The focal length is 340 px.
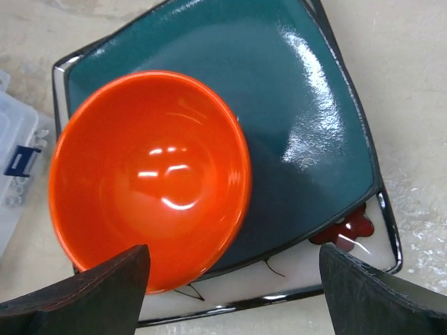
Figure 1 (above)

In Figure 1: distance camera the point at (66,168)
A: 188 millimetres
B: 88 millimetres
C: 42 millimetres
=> A
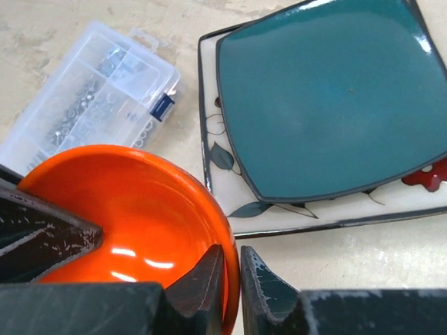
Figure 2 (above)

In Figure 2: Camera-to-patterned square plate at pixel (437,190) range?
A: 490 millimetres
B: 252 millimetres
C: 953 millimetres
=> B
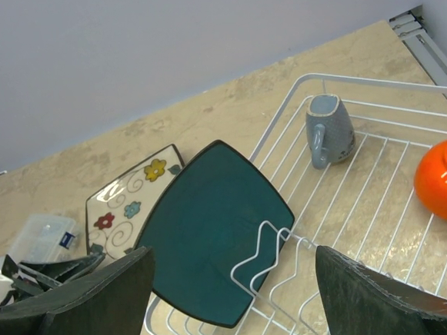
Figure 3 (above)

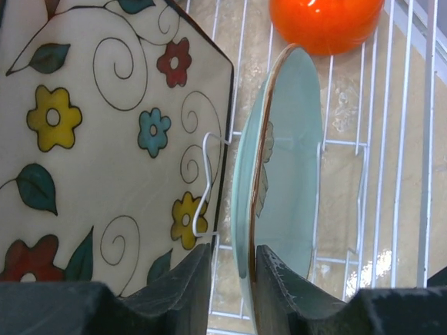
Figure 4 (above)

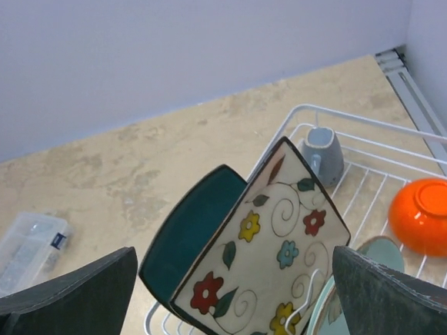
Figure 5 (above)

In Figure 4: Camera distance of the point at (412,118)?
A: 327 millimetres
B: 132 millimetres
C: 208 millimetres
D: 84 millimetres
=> A
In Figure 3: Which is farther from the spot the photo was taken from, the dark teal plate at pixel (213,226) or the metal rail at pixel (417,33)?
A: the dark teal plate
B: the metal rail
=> B
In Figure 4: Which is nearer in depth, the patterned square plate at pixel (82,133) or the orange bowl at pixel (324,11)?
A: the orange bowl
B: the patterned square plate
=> B
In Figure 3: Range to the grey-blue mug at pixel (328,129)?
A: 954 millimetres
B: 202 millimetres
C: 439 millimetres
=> C
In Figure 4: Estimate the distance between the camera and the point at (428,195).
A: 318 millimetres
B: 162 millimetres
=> A
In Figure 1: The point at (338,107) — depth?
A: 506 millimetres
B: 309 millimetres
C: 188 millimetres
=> C
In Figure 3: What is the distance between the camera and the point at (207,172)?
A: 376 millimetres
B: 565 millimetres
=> A
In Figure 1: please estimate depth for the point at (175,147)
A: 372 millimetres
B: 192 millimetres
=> B
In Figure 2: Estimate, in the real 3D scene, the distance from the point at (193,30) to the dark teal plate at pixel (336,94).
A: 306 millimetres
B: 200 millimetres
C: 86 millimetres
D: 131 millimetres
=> B
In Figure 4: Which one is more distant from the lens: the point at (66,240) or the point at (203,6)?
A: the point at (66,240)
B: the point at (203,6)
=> B
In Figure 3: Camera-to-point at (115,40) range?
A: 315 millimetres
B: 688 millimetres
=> B
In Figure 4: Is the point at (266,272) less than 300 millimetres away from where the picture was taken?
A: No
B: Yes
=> B
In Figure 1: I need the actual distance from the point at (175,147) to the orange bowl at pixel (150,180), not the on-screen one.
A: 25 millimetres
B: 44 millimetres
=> A
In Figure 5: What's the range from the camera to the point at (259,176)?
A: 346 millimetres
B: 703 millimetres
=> A
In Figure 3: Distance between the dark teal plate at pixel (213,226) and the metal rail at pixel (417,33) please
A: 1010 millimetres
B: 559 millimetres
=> B
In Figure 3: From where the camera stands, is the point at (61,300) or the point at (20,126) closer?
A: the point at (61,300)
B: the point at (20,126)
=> A
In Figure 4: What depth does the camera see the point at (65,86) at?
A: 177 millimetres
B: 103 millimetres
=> A
